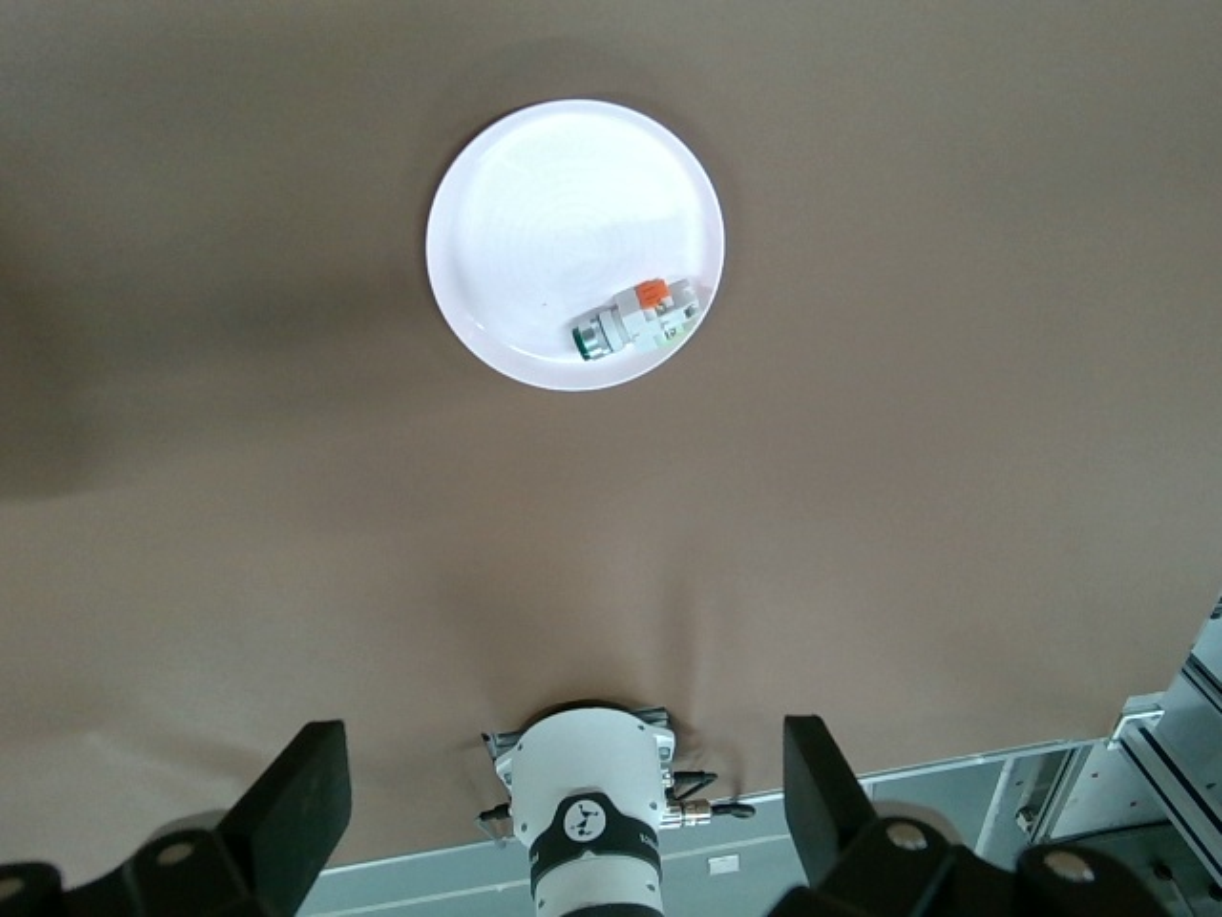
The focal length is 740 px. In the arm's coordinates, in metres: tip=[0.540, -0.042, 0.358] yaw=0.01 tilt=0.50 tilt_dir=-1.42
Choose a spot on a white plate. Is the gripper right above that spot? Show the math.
White plate: at (575, 201)
Going straight down, the gripper lands at: (543, 228)
Error right in the picture: about 0.021 m
Error up in the picture: about 0.016 m
Picture right, in the arm's axes = (cos(yaw), sin(yaw)) = (cos(0.01), sin(0.01)) = (1.000, 0.010)
Picture up, in the arm's axes = (-sin(yaw), cos(yaw)) = (-0.010, 1.000)
Move = error right * picture right + error up * picture up = 0.021 * (1.000, 0.010) + 0.016 * (-0.010, 1.000) = (0.021, 0.016) m
Target = tip + move = (0.540, -0.042) + (0.021, 0.016) = (0.561, -0.026) m
Distance to move = sqrt(0.021^2 + 0.016^2) = 0.026 m
Lined up (within 0.02 m)? 0.026 >= 0.02, so no
